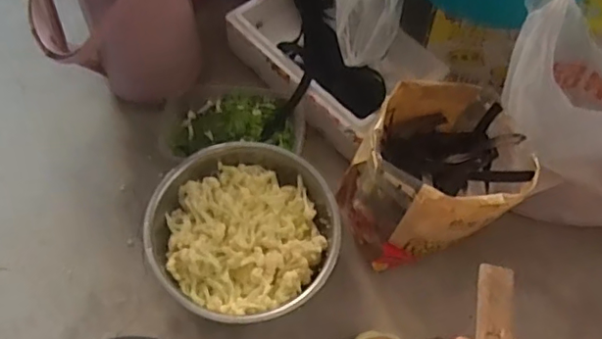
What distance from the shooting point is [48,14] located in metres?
0.76

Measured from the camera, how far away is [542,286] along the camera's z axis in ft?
2.66

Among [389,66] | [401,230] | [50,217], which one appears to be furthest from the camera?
[389,66]

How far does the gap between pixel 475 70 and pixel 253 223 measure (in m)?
0.43

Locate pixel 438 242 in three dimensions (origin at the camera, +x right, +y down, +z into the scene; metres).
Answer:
(0.170, 0.090, 0.733)

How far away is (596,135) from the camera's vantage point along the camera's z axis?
648mm

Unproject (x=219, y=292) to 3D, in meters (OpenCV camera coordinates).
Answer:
(-0.103, 0.154, 0.747)

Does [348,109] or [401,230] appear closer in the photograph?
[401,230]

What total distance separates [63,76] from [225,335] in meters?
0.47

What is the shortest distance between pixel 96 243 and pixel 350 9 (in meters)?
0.48

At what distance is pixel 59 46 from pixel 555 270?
0.74 meters

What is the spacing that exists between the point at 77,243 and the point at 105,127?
0.18 metres

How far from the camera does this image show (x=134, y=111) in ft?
3.07

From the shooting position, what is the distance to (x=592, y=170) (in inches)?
30.83

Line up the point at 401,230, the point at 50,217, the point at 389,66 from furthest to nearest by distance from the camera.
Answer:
the point at 389,66 → the point at 50,217 → the point at 401,230

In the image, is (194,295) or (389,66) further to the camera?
(389,66)

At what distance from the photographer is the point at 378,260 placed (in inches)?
32.19

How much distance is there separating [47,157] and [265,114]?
12.79 inches

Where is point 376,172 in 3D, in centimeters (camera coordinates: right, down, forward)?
(8.6, 0.4, 67.6)

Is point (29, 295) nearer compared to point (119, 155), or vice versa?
point (29, 295)

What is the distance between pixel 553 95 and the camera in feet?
2.12

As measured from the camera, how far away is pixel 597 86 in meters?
0.79

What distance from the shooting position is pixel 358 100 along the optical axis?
2.811 ft
